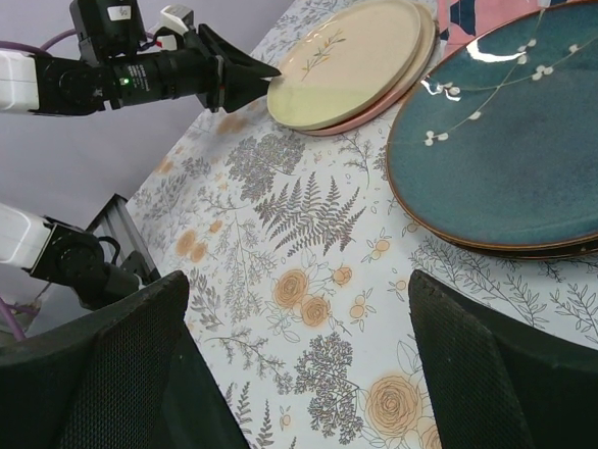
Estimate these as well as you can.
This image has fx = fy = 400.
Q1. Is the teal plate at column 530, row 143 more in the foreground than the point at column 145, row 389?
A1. No

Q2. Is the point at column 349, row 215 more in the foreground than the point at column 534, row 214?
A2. No

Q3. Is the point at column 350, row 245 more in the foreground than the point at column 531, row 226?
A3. No

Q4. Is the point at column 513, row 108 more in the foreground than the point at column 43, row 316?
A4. Yes

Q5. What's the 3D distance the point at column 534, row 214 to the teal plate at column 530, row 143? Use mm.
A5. 67 mm

